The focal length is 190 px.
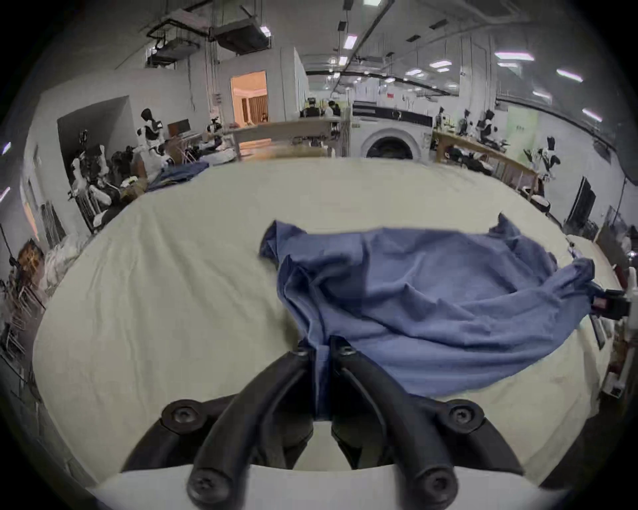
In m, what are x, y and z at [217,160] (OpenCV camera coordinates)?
(-1.867, -1.737, 2.871)

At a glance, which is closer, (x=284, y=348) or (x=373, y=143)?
(x=284, y=348)

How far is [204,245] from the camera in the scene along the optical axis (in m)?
0.29

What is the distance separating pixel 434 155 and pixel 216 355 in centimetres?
162.2

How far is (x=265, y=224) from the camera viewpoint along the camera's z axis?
339mm

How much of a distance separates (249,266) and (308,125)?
119.1 centimetres

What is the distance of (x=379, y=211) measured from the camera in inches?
14.73

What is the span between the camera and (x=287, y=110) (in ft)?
14.97

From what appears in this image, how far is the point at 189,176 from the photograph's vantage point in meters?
0.62

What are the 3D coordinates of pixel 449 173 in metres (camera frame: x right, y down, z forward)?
(0.589, -0.375, 0.677)

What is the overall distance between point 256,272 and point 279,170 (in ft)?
1.67

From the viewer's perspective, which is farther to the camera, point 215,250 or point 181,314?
point 215,250

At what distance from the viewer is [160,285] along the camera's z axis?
0.22 meters

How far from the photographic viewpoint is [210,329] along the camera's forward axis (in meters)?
0.18

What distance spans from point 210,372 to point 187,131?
19.196ft

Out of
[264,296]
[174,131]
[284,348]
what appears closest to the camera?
[284,348]

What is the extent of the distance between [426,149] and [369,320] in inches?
55.45

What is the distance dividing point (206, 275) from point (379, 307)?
235mm

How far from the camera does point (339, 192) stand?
1.472 feet

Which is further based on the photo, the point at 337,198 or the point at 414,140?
the point at 414,140

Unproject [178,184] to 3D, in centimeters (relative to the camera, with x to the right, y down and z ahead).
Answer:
(-58.0, -29.5, 60.4)

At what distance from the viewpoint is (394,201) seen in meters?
0.42

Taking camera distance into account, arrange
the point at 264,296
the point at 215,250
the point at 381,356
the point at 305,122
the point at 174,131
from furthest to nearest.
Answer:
the point at 174,131 > the point at 305,122 > the point at 215,250 > the point at 264,296 > the point at 381,356
